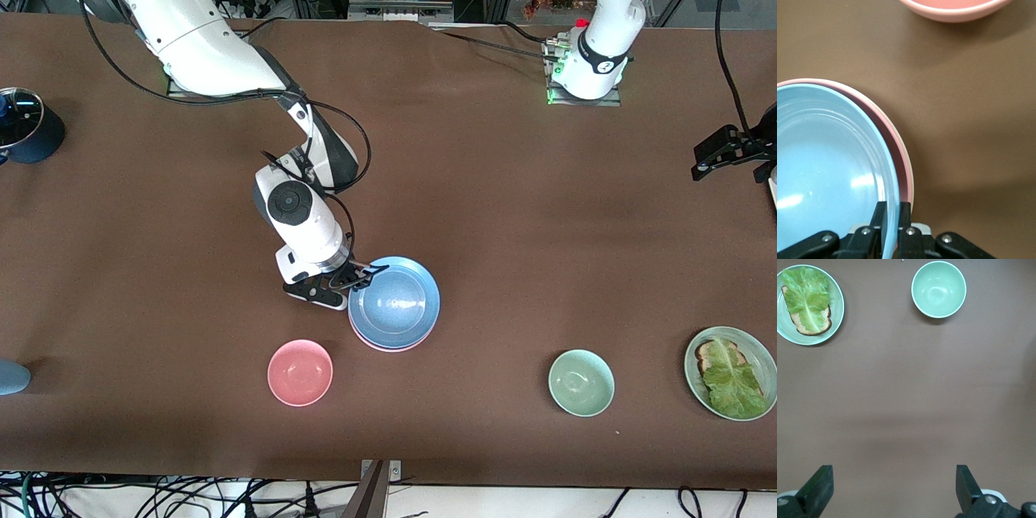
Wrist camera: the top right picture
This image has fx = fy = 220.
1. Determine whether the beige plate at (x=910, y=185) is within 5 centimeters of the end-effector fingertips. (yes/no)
Yes.
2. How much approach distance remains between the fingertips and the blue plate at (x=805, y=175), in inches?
About 0.4 inches.
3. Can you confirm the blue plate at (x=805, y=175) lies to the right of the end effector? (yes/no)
No.
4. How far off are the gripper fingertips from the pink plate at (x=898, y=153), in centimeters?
About 4.8 centimeters.
